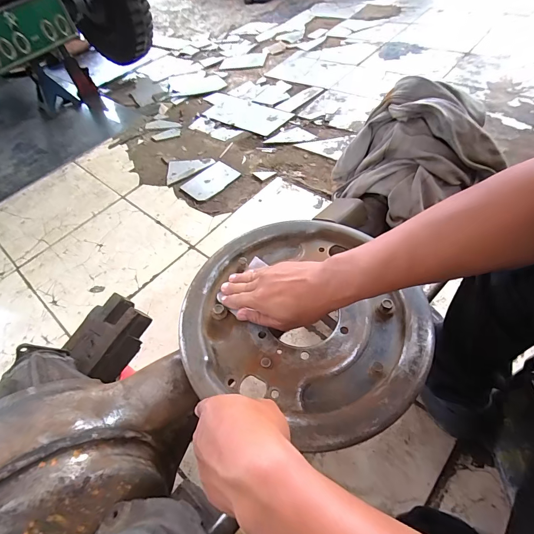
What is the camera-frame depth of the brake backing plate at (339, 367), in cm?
40.7
